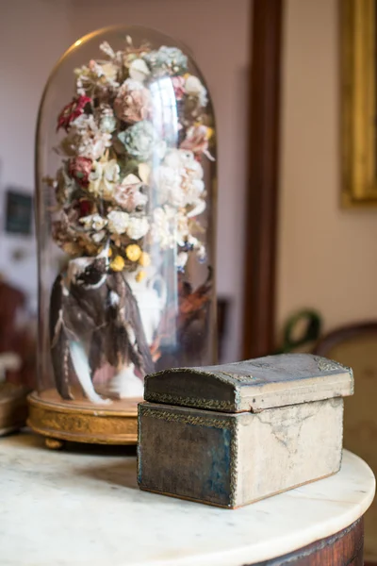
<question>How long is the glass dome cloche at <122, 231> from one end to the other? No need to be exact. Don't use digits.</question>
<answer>fifty-three centimetres</answer>
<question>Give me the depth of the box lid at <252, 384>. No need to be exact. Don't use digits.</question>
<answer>one hundred eleven centimetres</answer>
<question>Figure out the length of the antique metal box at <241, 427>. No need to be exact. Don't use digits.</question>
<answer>twenty-four centimetres</answer>
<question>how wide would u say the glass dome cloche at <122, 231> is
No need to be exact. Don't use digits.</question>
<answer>twenty-three centimetres</answer>
